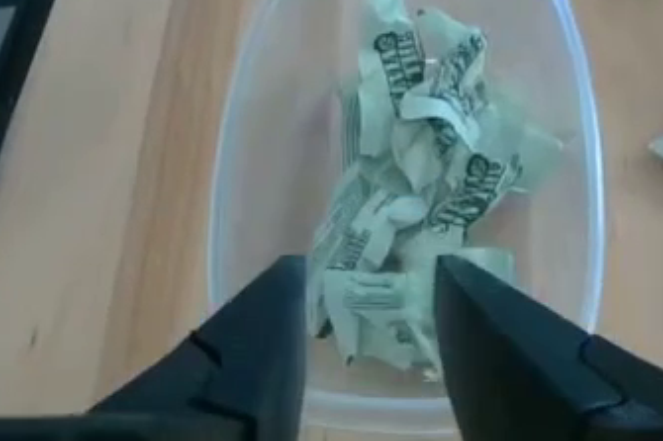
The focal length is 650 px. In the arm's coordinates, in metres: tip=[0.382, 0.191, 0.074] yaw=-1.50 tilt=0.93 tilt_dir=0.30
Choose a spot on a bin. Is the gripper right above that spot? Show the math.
Bin: pixel (244, 125)
Going straight down, the gripper lands at: (450, 397)
Error right in the picture ~ -0.066 m
Error up in the picture ~ 0.101 m
Picture right, in the arm's axes = (cos(yaw), sin(yaw)) = (cos(-1.50), sin(-1.50)) = (0.071, -0.997)
Picture up, in the arm's axes = (-sin(yaw), cos(yaw)) = (0.997, 0.071)
Move = error right * picture right + error up * picture up = -0.066 * (0.071, -0.997) + 0.101 * (0.997, 0.071) = (0.096, 0.073) m
New position = tip + move = (0.382, 0.191) + (0.096, 0.073) = (0.478, 0.264) m
Length of the move = sqrt(0.096**2 + 0.073**2) = 0.121 m
Lined up (within 0.02 m)? 0.121 >= 0.02, so no
